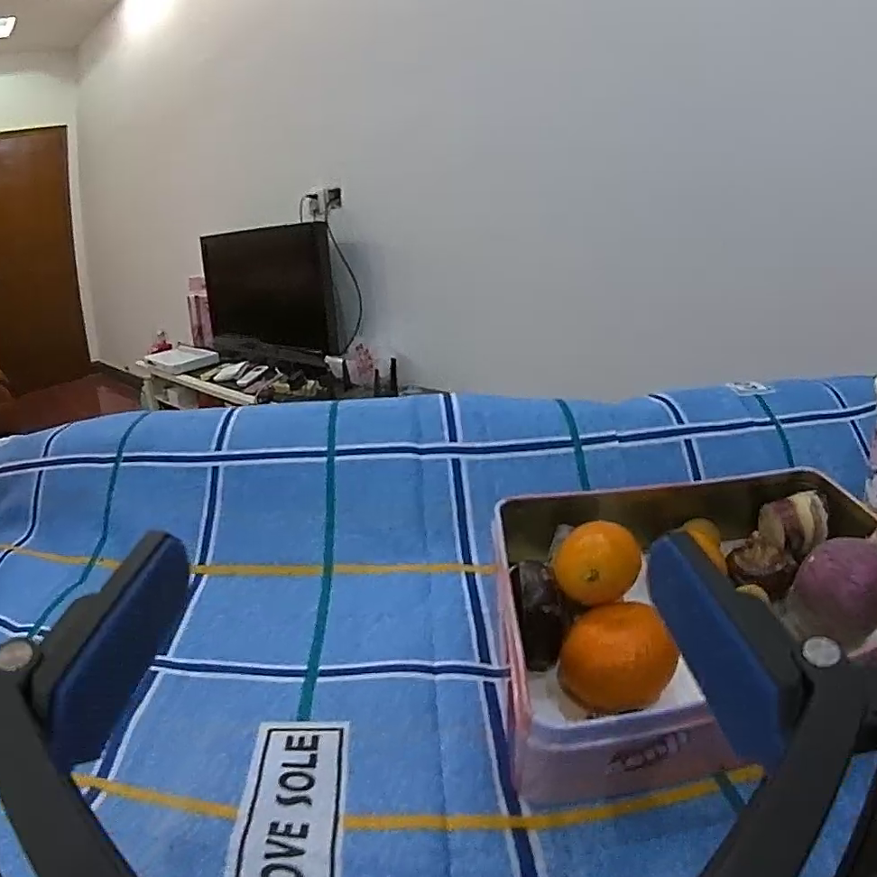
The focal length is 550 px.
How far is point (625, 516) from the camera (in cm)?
27.8
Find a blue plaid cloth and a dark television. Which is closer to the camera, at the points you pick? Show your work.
Blue plaid cloth: at (379, 496), depth ≈ 32.8 cm
Dark television: at (269, 281), depth ≈ 191.2 cm
Compare the depths: 32.8 < 191.2
Closer to the camera: blue plaid cloth
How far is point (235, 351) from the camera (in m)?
2.175
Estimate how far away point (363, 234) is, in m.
1.765
